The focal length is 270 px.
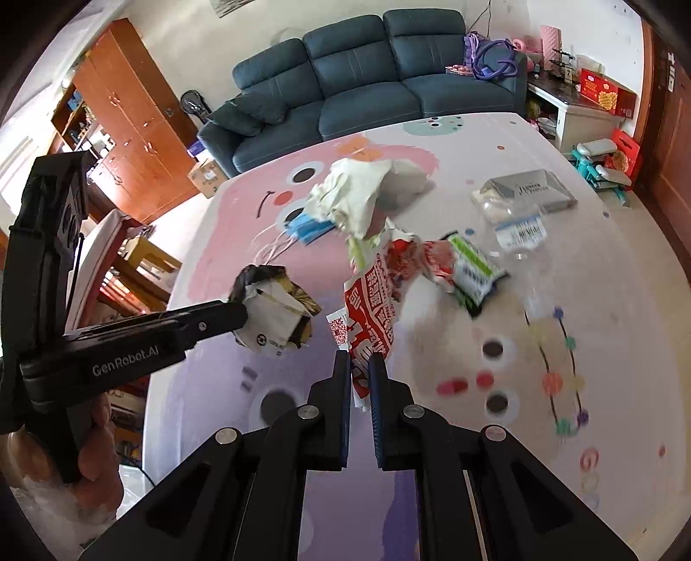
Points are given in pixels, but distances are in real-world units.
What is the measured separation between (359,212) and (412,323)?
10.8cm

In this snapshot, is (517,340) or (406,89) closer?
(517,340)

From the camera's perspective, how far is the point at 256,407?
21.6 cm

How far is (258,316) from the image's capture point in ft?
0.576

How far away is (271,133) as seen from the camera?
1399 millimetres

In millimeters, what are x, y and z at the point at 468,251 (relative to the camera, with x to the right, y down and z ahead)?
(98, -39, 215)

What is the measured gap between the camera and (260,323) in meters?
0.176

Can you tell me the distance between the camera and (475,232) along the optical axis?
0.809 feet

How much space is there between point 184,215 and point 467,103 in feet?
8.459

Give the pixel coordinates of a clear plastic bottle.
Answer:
[518,227]

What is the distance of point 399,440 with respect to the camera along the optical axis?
0.227 ft

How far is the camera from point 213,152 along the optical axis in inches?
54.94

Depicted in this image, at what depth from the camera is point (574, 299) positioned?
180mm

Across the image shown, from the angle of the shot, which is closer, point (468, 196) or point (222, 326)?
point (222, 326)

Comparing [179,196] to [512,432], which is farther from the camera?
[179,196]

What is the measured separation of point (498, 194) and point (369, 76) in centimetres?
199.8

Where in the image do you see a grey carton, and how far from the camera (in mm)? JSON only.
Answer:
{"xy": [530, 187], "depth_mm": 229}

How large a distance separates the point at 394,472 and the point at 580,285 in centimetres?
22.9

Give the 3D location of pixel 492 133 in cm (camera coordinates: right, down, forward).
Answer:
(22.7, -27.2, 33.9)

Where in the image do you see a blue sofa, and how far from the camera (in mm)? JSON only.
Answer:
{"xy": [367, 73], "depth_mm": 1474}
